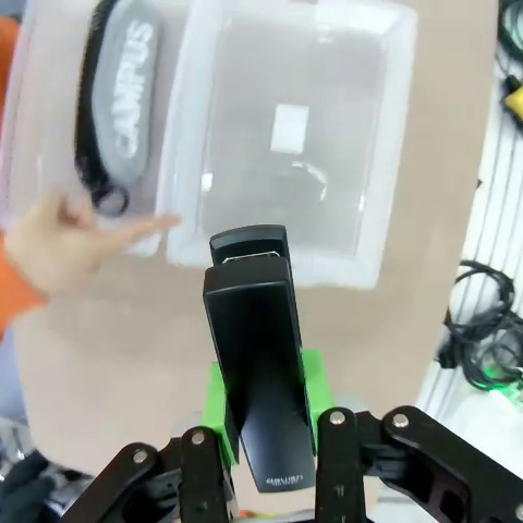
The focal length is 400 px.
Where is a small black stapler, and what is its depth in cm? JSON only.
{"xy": [255, 361], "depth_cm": 12.2}
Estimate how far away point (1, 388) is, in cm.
162.3
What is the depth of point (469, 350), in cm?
58.9
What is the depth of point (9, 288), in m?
0.26
